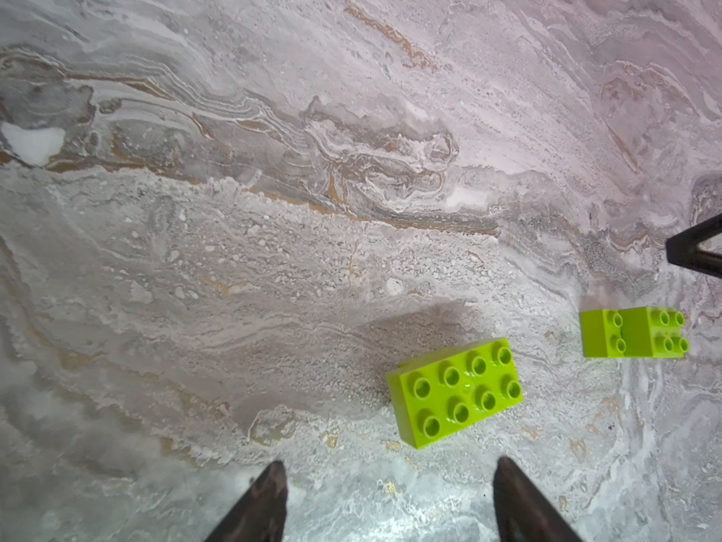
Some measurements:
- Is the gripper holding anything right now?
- No, nothing
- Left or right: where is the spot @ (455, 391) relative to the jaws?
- right
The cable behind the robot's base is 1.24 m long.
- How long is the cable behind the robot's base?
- 1.24 m
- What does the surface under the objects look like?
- Grey and brown swirled marble
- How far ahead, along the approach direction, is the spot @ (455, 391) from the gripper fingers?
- 5.8 cm
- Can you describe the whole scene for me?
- Bright green toy building bricks with round studs sit on a grey, marble-patterned surface, some near the middle and some toward the right. Two dark, blurry gripper fingers reach in from the bottom edge. Part of a dark object also shows at the right edge.
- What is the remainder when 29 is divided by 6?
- 5
